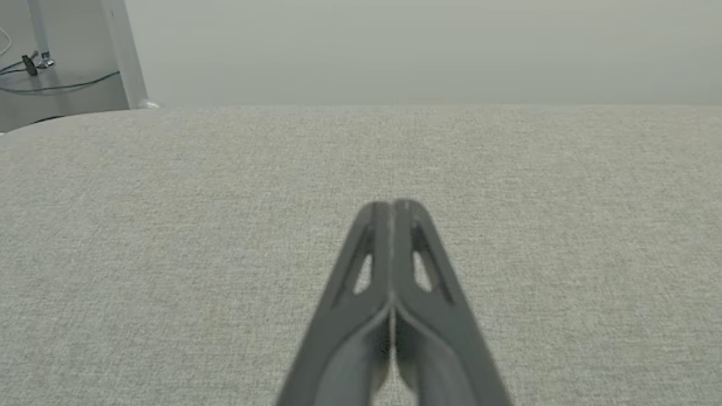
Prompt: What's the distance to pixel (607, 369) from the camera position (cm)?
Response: approximately 24.4 cm

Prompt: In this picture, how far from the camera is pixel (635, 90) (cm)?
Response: approximately 68.5 cm

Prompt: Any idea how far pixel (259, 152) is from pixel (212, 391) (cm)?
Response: approximately 19.7 cm

